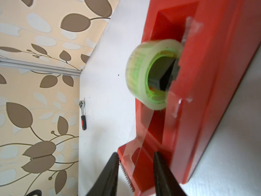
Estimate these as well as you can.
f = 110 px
(1) What is the depth value of the roll @ [153, 74]?
Solution: It's 2.6in away.
(2) Let me know whether the point at [250, 110] is farther from the camera than 4.9in.
Solution: no
(3) Between the point at [8, 108] and the point at [72, 164], which is at greater depth?
Solution: It's the point at [72, 164].
(4) If I'm looking through this camera, how far away is the point at [249, 123]?
Solution: Close to 3.2in.
